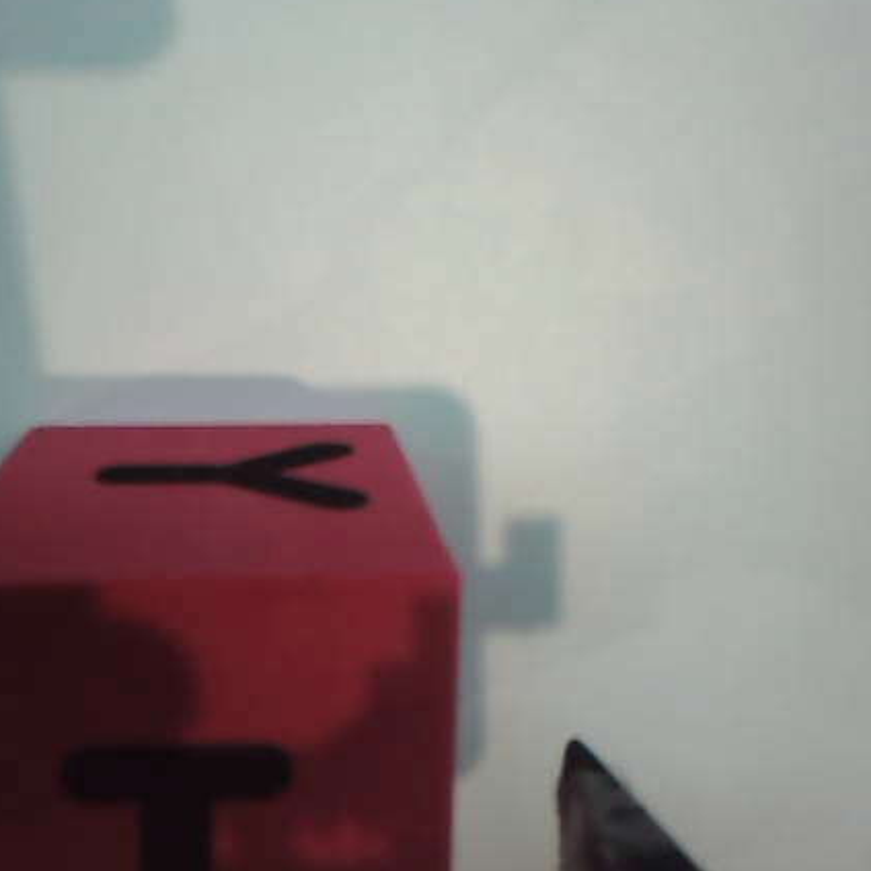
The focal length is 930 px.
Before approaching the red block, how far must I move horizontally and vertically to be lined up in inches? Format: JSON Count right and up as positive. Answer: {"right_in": -0.2, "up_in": 0.8}
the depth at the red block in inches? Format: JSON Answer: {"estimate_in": 3.3}
